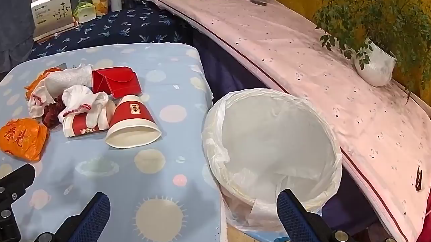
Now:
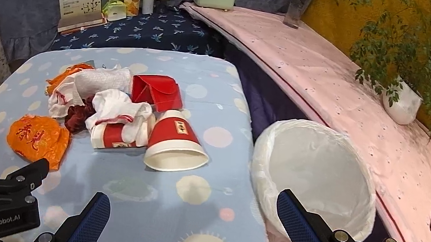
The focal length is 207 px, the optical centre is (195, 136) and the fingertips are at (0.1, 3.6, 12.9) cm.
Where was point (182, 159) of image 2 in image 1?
[139, 136]
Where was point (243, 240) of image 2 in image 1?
[196, 203]
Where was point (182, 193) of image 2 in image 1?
[139, 165]
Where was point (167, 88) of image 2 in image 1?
[123, 77]
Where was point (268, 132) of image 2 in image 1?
[219, 104]
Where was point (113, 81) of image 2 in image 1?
[77, 78]
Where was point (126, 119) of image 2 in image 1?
[85, 107]
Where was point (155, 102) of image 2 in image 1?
[112, 90]
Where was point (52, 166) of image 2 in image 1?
[35, 158]
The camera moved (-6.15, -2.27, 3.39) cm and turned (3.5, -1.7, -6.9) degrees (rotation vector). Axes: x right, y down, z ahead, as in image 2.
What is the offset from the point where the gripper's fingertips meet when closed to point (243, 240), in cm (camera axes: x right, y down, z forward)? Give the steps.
In image 1: (196, 203)
Lens distortion: too large to triangulate
Depth ≈ 22.4 cm
Right of the camera ≈ 5.9 cm
Down from the camera ≈ 12.7 cm
Offset = (right, down, depth) − fingertips = (5.9, 12.7, 22.4) − (0.1, 3.6, 12.9) = (5.8, 9.1, 9.5) cm
Is that point where the fingertips would close? no
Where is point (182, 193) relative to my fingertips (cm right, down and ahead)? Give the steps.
In image 1: (139, 165)
Lens distortion: small
Without the rotation = (139, 165) rotated by (-3.5, 1.7, 6.9) degrees = (141, 171)
Disparity in x = 141 − 182 = -41 px
Pixels from centre = 141 − 195 = -54 px
Depth = (focal length × move right − pixels from centre × move ahead) ÷ disparity = (207 × (-6.15) − (-54) × 3.39) ÷ (-41) = (-1273.05 − (-183.06)) ÷ (-41) = -1089.99 ÷ (-41) = 26.6 cm
Right of the camera ≈ -1.7 cm
Down from the camera ≈ 7.6 cm
Offset = (right, down, depth) − fingertips = (-1.7, 7.6, 26.6) − (0.1, 3.6, 12.9) = (-1.8, 4.0, 13.7) cm
Is that point where the fingertips would close? no
